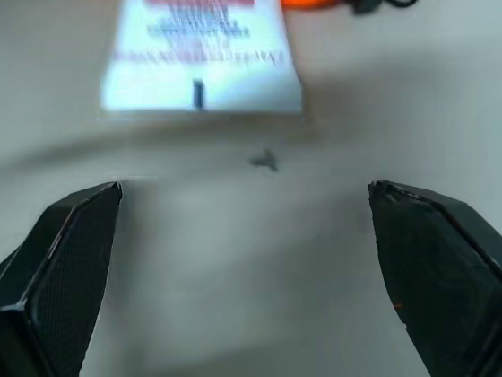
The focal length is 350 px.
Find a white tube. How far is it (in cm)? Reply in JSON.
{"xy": [201, 36], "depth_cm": 11.6}
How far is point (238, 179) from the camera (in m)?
0.108
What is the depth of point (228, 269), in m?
0.100
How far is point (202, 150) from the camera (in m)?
0.111
